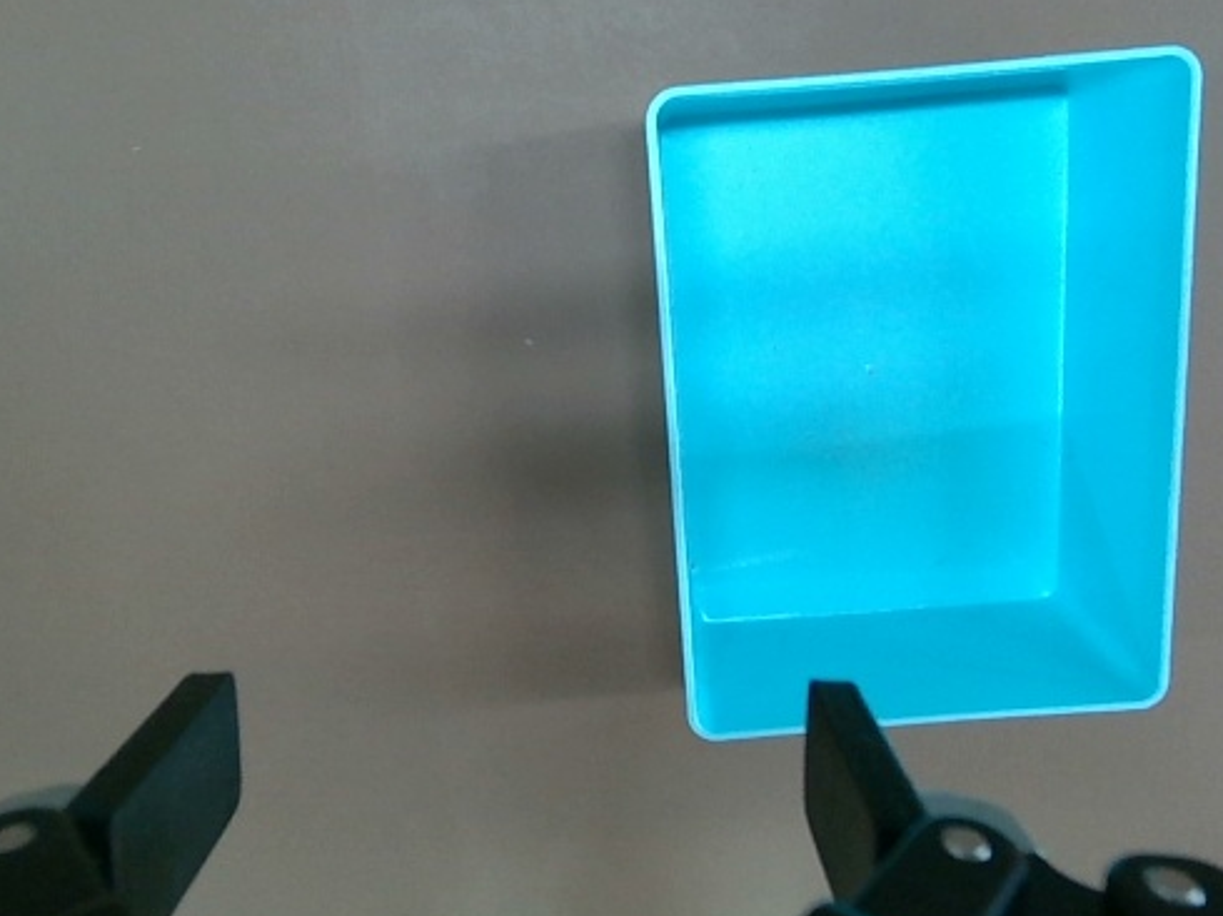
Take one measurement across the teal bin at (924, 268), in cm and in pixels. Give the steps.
Real size ≈ 25.7 cm
Edges: (666, 412), (1184, 376)
Apparent size = √((1184 - 666)² + (412 - 376)²) = 519 px
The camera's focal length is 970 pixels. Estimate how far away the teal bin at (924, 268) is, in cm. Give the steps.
Depth = focal length · real size / apparent size = 970 · 25.7 / 519 = 48.0 cm
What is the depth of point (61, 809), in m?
0.11
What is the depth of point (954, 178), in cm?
52.2
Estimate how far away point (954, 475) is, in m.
0.56
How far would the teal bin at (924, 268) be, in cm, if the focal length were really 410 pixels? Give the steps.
Depth = focal length · real size / apparent size = 410 · 25.7 / 519 = 20.3 cm
